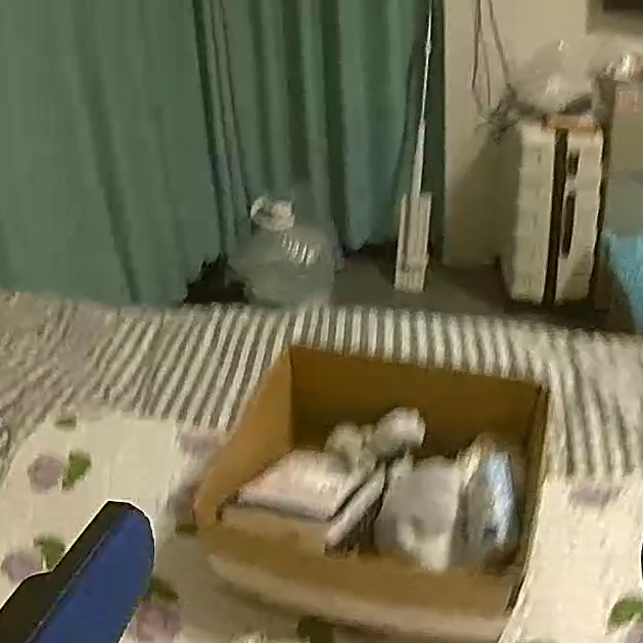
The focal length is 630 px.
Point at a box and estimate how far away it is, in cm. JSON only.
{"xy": [312, 392], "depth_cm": 53.8}
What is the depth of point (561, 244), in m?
1.942
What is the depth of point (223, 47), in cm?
210.7
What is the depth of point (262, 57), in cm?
216.1
